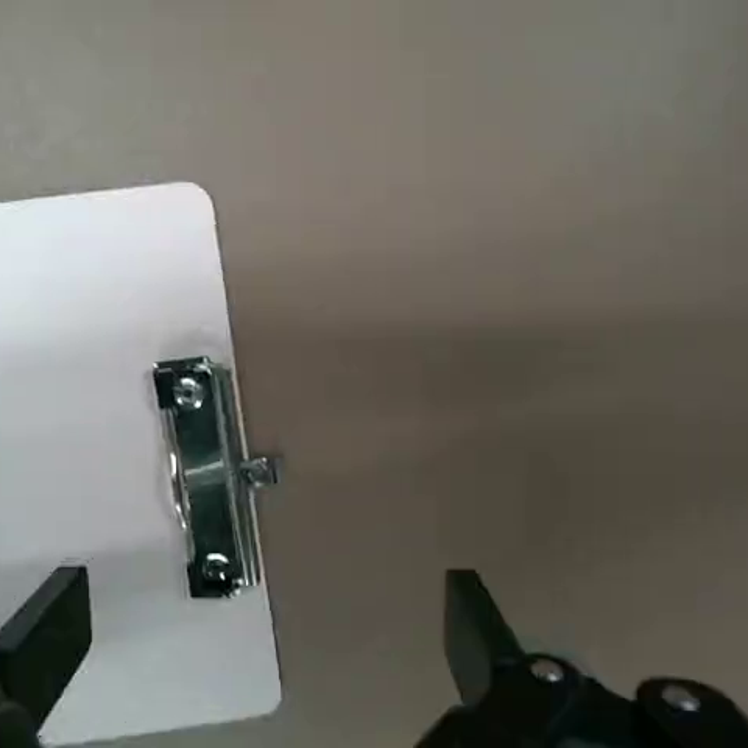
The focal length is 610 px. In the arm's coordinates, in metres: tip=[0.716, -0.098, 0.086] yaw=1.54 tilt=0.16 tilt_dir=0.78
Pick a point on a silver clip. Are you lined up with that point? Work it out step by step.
Silver clip: at (212, 474)
Where the gripper would land: (261, 464)
Error right in the picture ≈ -0.019 m
Error up in the picture ≈ -0.002 m
Picture right, in the arm's axes = (cos(yaw), sin(yaw)) = (cos(1.54), sin(1.54)) = (0.031, 1.000)
Picture up, in the arm's axes = (-sin(yaw), cos(yaw)) = (-1.000, 0.031)
Move = error right · picture right + error up · picture up = -0.019 · (0.031, 1.000) + (-0.002) · (-1.000, 0.031) = (0.001, -0.019) m
Goal = tip + move = (0.716, -0.098) + (0.001, -0.019) = (0.717, -0.117) m
Distance to move = √(0.001² + (-0.019)²) = 0.019 m
Lined up (within 0.02 m)? 0.019 < 0.02, so yes
